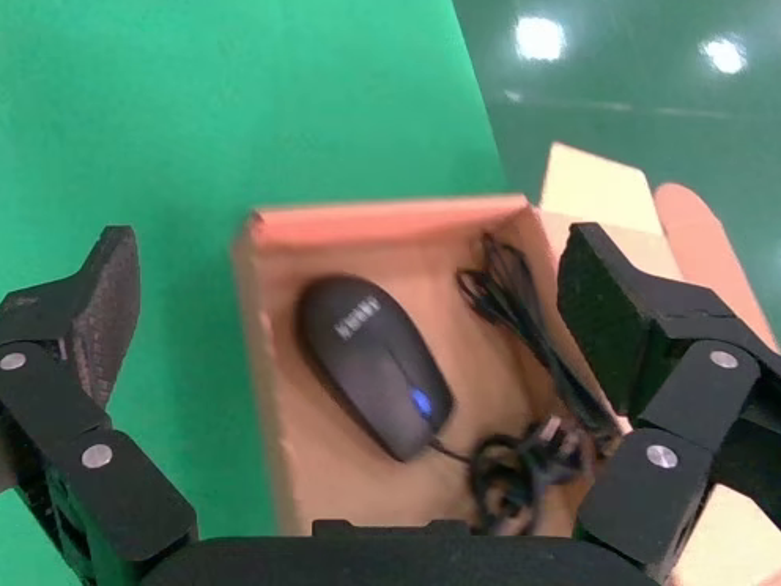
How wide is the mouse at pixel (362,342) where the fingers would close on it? 5.3cm
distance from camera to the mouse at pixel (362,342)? 34.4cm
